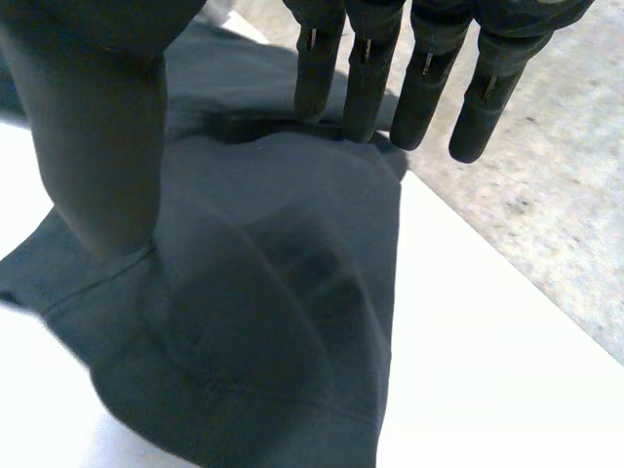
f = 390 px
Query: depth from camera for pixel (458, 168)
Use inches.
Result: 23.8 in or so.
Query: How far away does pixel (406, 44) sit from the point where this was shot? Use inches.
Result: About 24.8 in.
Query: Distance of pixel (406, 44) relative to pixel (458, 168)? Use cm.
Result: About 22.3 cm apart.
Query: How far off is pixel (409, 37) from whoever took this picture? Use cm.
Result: Approximately 62.4 cm.
